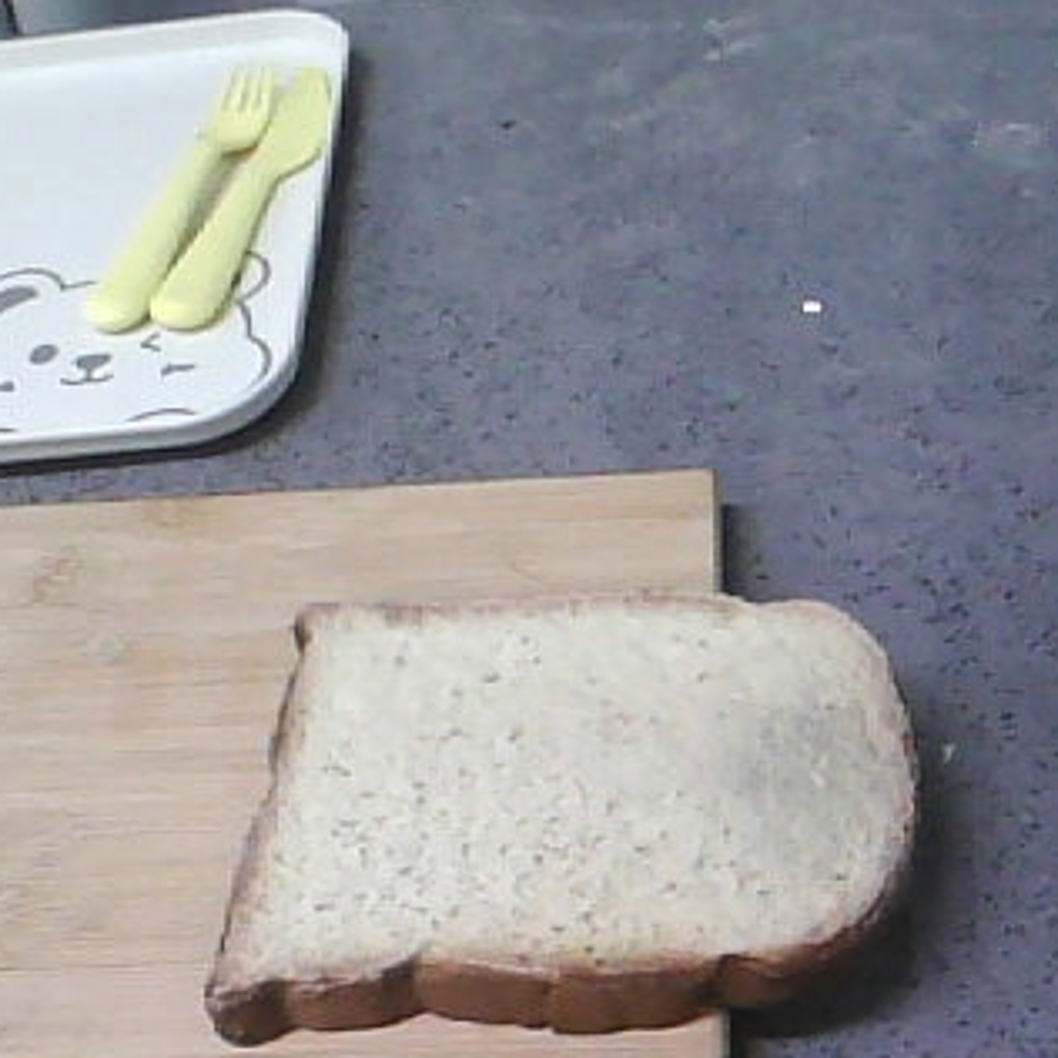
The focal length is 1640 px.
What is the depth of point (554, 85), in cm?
61.5
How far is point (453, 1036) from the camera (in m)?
0.326
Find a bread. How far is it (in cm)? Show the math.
Position in the image: (580, 815)
Edge pixels: (257, 825), (913, 805)
Apparent span = √((913 − 257)² + (825 − 805)²) = 656 px
Actual span ≈ 13.5 cm
Distance = focal length × actual span / apparent span = 1640 × 13.5 / 656 = 33.8 cm
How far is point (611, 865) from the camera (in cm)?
32.8
